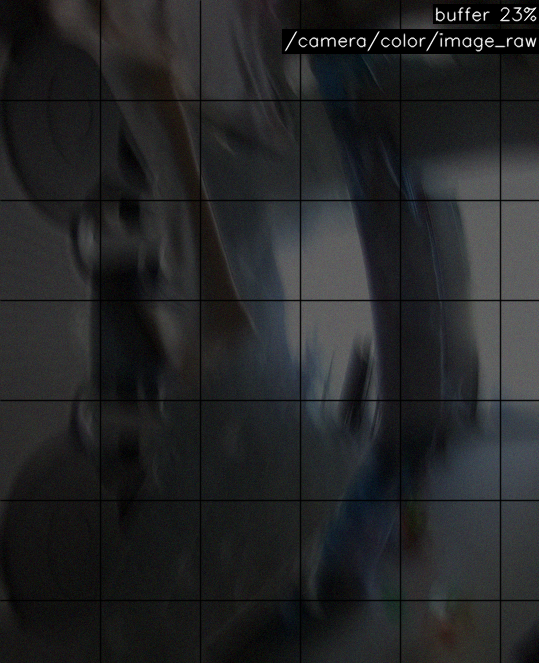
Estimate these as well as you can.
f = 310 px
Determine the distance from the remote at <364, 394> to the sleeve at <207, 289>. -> 1.1 ft
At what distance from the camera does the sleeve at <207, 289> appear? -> 0.7 ft
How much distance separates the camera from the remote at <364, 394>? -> 1.4 ft
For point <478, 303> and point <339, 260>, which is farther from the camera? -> Point <478, 303>
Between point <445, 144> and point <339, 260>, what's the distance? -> 6.2 ft
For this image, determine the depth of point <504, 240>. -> 6.1 ft
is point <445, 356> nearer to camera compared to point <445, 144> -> No
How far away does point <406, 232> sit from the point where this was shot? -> 5.1 ft
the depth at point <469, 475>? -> 5.4 ft
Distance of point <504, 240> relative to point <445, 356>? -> 3.8 ft
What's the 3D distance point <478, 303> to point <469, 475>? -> 4.7 ft
